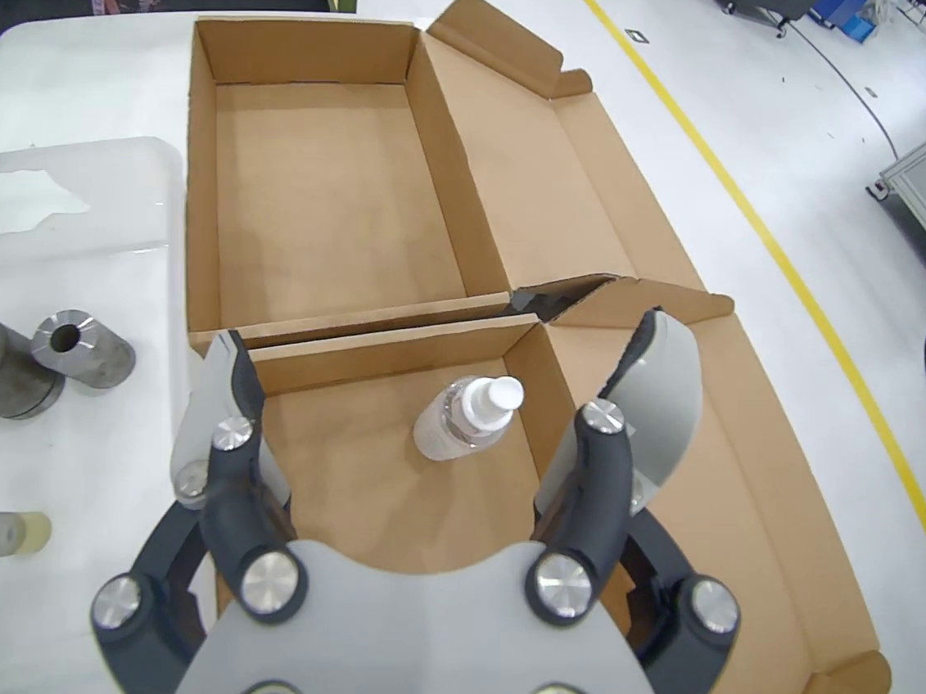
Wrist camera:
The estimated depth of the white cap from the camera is 171 mm.
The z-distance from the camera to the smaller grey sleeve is 229 mm.
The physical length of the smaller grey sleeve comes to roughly 59 mm.
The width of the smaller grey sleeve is 38 mm.
